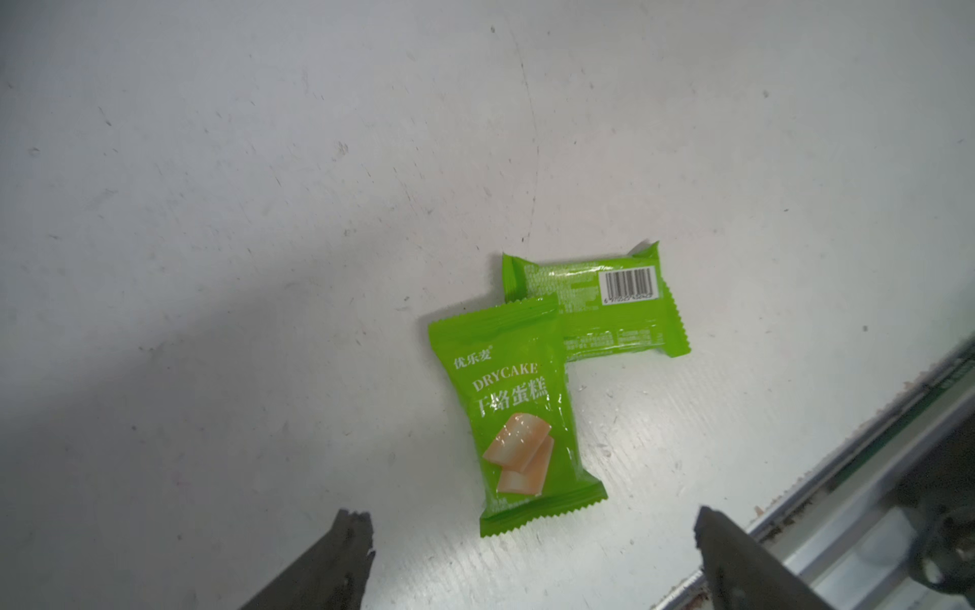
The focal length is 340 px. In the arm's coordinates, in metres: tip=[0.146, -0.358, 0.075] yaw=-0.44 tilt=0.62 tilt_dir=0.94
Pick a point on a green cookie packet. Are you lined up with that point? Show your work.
Green cookie packet: at (499, 348)
Where the gripper would land, going straight down: (499, 470)
Offset right in the picture ~ 0.000 m
Offset up in the picture ~ 0.047 m
Picture right, in the arm's axes = (cos(yaw), sin(yaw)) = (cos(-0.44), sin(-0.44)) = (0.905, -0.426)
Picture up, in the arm's axes = (-sin(yaw), cos(yaw)) = (0.426, 0.905)
Move = offset right * picture right + offset up * picture up = 0.000 * (0.905, -0.426) + 0.047 * (0.426, 0.905) = (0.020, 0.043) m
Goal = tip + move = (0.146, -0.358) + (0.020, 0.043) = (0.166, -0.315) m
Length of the move = sqrt(0.020**2 + 0.043**2) = 0.047 m
Lined up (within 0.02 m)? 0.047 >= 0.02, so no
